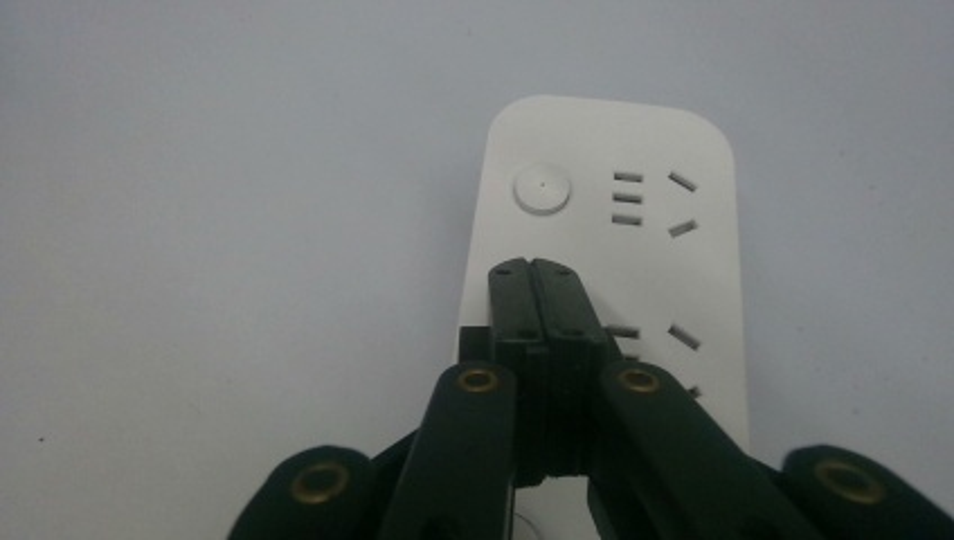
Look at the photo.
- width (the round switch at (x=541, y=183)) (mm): 15
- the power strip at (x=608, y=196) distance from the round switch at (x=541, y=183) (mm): 18
